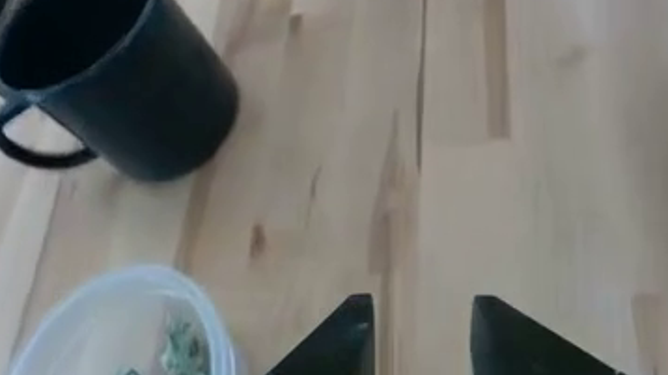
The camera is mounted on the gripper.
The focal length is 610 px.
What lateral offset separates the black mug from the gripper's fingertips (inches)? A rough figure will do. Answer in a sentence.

Lining my fingers up with the black mug takes a sideways move of 5 in left.

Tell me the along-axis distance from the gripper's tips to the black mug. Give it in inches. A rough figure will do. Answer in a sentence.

The approach-axis offset between the TCP and the black mug is 7 in.

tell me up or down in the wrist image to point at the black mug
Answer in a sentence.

The gripper, to aim squarely at the black mug, must move in the image up.

